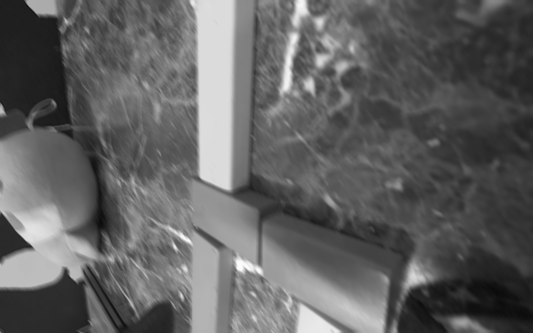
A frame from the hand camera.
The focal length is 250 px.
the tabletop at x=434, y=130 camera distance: 79 millimeters
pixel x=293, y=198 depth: 125 millimeters
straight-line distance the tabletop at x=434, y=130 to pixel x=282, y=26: 77 millimeters
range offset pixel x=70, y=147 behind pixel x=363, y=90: 227 millimeters
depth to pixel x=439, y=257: 83 millimeters
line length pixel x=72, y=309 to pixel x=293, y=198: 609 millimeters
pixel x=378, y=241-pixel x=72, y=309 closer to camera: pixel x=378, y=241
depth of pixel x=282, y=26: 115 millimeters
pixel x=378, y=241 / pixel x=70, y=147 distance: 360 millimeters
